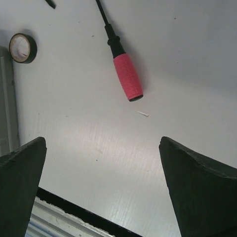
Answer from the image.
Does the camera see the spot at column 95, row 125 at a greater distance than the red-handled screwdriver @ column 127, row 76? Yes
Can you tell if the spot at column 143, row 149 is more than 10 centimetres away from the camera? Yes
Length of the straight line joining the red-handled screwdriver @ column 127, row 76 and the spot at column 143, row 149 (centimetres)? 9.8 centimetres
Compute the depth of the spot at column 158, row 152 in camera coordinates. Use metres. 0.252 metres
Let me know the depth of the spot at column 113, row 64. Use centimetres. 24.6 centimetres
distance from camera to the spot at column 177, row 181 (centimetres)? 11.7 centimetres
